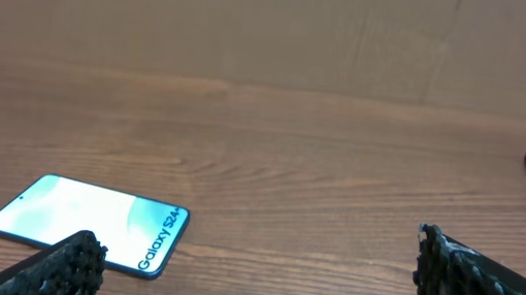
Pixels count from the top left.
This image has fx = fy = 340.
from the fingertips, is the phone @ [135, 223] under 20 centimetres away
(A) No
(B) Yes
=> A
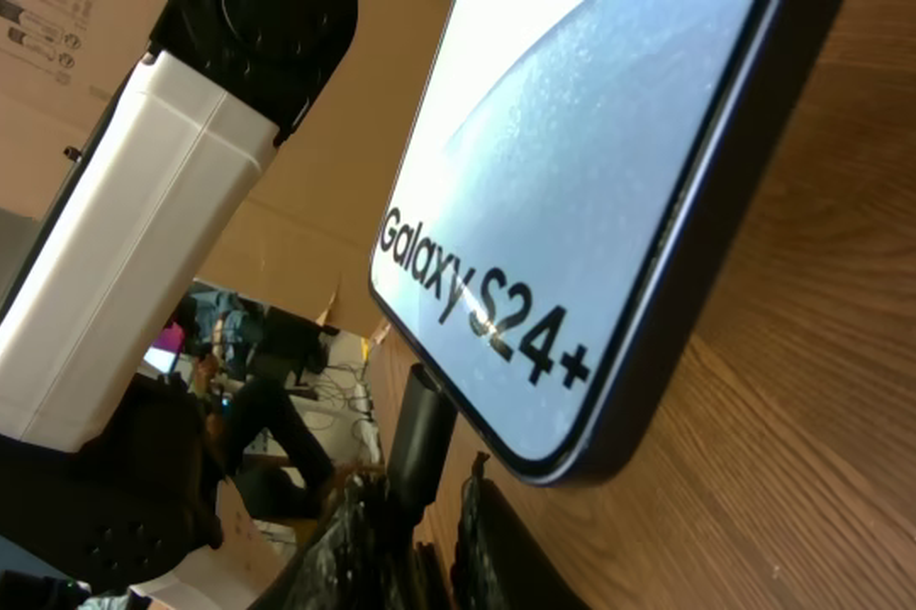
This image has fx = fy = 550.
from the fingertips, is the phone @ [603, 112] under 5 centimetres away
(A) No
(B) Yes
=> A
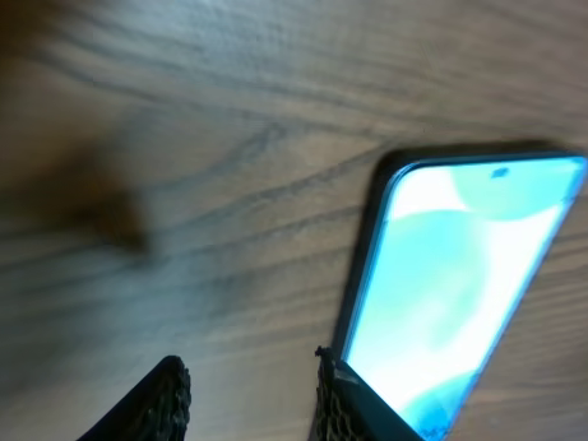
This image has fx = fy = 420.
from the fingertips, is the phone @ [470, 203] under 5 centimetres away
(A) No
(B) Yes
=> A
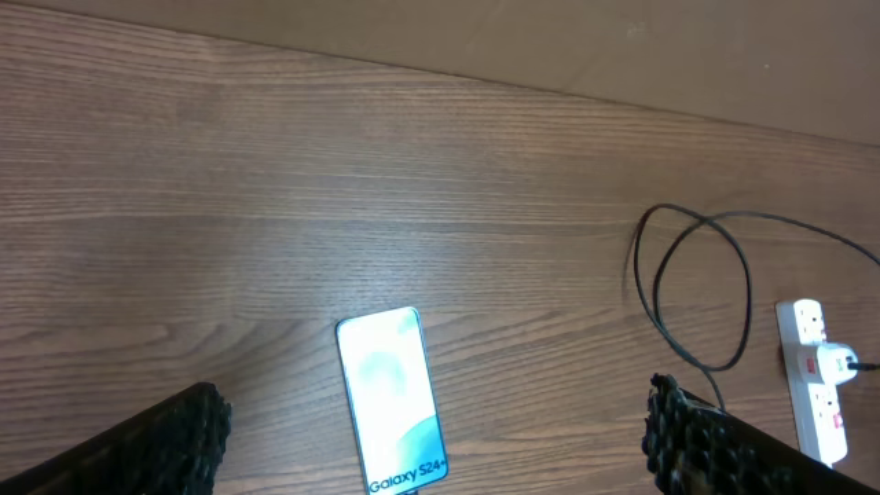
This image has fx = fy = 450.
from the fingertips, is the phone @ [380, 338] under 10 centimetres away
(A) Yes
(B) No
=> B
